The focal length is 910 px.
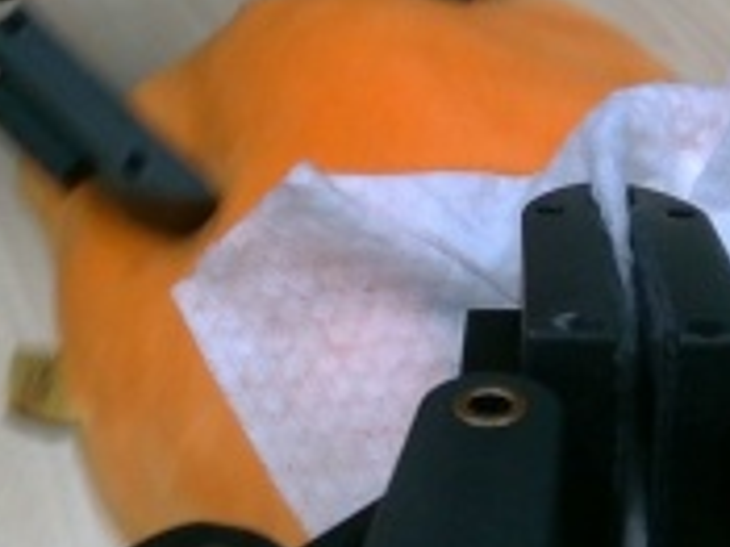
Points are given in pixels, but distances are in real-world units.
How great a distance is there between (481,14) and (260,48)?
3.9 cm

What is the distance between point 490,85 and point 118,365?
6.8 centimetres

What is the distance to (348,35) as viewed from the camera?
0.143 m

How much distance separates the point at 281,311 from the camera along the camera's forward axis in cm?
11.0

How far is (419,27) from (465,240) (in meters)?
0.054

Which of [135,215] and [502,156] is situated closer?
[502,156]

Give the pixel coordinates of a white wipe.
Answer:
(719, 235)

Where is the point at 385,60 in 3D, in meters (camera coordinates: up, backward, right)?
(0.033, -0.139, 0.003)

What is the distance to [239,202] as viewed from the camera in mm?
138

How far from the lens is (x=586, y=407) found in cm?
7.5

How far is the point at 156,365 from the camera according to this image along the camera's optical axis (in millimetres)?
117

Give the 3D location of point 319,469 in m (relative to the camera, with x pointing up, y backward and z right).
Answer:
(-0.021, -0.103, -0.004)

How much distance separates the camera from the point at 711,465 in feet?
0.236

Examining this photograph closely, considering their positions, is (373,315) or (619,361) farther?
(373,315)

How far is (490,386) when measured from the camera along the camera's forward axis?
0.234 ft

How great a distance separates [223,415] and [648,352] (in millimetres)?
49

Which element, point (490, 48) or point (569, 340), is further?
point (490, 48)

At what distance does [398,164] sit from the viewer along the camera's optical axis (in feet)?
0.381
